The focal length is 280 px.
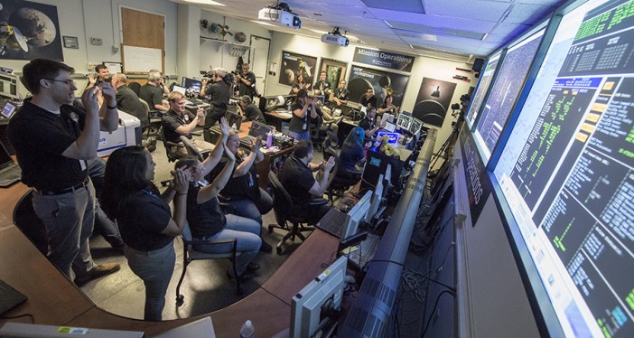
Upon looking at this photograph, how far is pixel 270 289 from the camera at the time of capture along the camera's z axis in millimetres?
1750

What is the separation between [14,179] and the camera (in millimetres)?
2365

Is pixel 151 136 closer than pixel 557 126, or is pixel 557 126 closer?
pixel 557 126

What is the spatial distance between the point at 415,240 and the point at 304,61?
8216mm

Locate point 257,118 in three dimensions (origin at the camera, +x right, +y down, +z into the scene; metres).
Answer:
(-1.07, -0.91, 5.09)

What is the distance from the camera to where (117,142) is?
10.5 feet

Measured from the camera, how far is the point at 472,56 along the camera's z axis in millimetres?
6539

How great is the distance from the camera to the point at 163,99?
555 centimetres

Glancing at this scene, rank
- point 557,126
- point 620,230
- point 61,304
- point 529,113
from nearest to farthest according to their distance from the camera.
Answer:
1. point 620,230
2. point 557,126
3. point 61,304
4. point 529,113

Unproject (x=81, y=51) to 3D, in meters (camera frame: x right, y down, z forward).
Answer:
(-4.64, -2.32, 5.55)

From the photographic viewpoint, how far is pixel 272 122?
632 centimetres

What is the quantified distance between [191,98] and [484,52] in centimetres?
614

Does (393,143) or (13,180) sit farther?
(393,143)

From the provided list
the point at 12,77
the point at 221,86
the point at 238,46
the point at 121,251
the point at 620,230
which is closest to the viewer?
the point at 620,230

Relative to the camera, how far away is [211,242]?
7.22 feet

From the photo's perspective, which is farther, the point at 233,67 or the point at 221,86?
the point at 233,67

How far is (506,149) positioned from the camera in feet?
6.39

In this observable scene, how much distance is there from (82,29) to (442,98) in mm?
8613

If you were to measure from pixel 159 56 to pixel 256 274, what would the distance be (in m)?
6.67

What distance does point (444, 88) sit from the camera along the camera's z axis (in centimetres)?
800

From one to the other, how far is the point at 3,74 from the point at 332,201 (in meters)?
4.38

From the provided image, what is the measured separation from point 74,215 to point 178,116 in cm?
222

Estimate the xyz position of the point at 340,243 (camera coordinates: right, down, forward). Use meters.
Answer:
(0.15, 0.46, 1.73)
